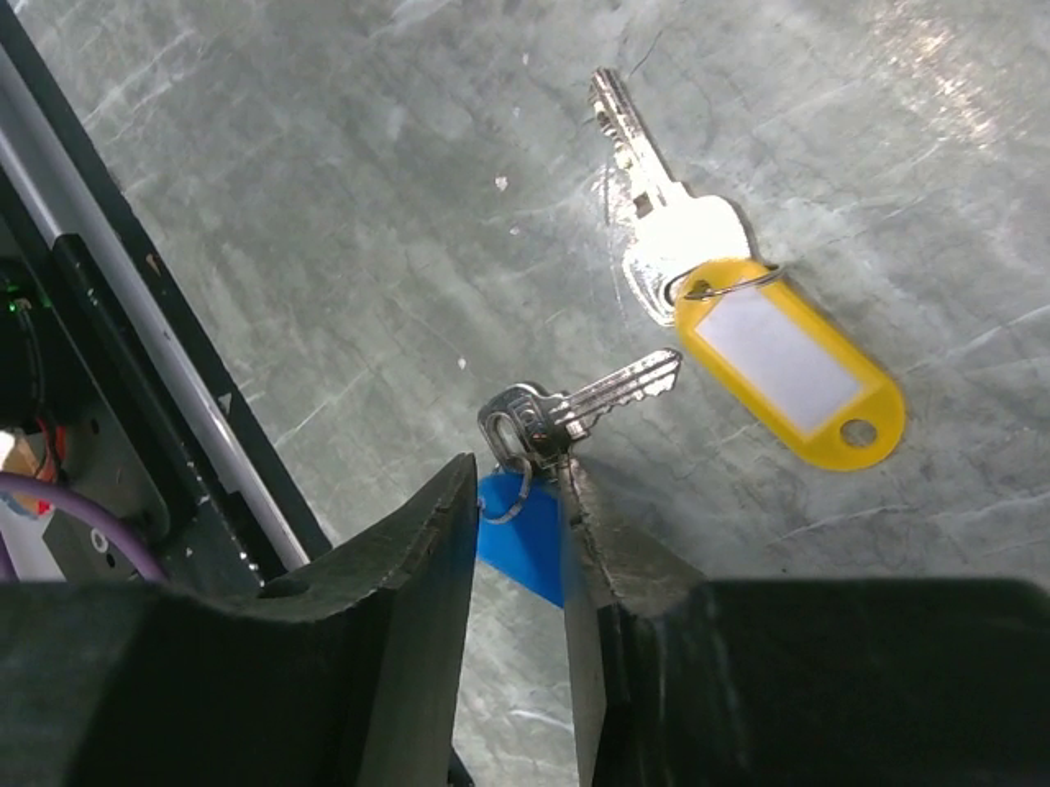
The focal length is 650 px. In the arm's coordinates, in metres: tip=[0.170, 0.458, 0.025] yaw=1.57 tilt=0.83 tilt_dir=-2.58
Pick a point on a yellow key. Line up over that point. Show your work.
Yellow key: at (655, 204)
Going straight down, the gripper lands at: (525, 464)
Error right in the image ~ 0.030 m
Error up in the image ~ 0.059 m
Image right, in the arm's axes = (cos(yaw), sin(yaw)) = (cos(1.57), sin(1.57)) = (0.001, 1.000)
Image up, in the arm's axes = (-sin(yaw), cos(yaw)) = (-1.000, 0.001)
Move = error right * image right + error up * image up = 0.030 * (0.001, 1.000) + 0.059 * (-1.000, 0.001) = (-0.059, 0.030) m
Target = tip + move = (0.170, 0.458) + (-0.059, 0.030) = (0.111, 0.488) m
Length of the move = sqrt((-0.059)**2 + 0.030**2) = 0.066 m
Already lined up (within 0.02 m)? 0.066 >= 0.02, so no
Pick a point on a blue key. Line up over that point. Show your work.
Blue key: at (599, 395)
Going straight down, the gripper lands at: (525, 464)
Error right in the image ~ 0.017 m
Error up in the image ~ 0.018 m
Image right, in the arm's axes = (cos(yaw), sin(yaw)) = (cos(1.57), sin(1.57)) = (0.001, 1.000)
Image up, in the arm's axes = (-sin(yaw), cos(yaw)) = (-1.000, 0.001)
Move = error right * image right + error up * image up = 0.017 * (0.001, 1.000) + 0.018 * (-1.000, 0.001) = (-0.018, 0.017) m
Target = tip + move = (0.170, 0.458) + (-0.018, 0.017) = (0.152, 0.475) m
Length of the move = sqrt((-0.018)**2 + 0.017**2) = 0.025 m
Already lined up (within 0.02 m)? 0.025 >= 0.02, so no
